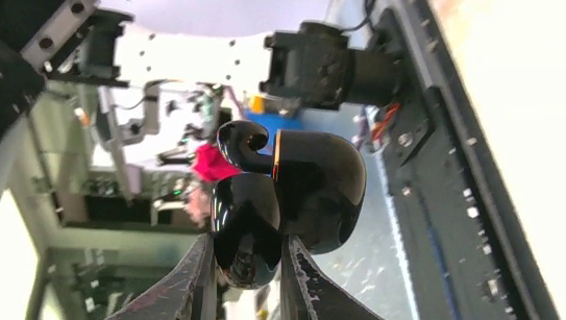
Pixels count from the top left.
With pixel <413, 57> set to zero depth, pixel <247, 25> sits at thirty-four centimetres.
With pixel <563, 164> set to zero depth, pixel <75, 290> sits at four hundred eighty centimetres.
With pixel <450, 289> set to zero depth, pixel <192, 164> sits at two hundred eighty-two centimetres.
The vector from pixel <247, 25> to pixel <75, 290> has a length of five hundred nineteen centimetres.
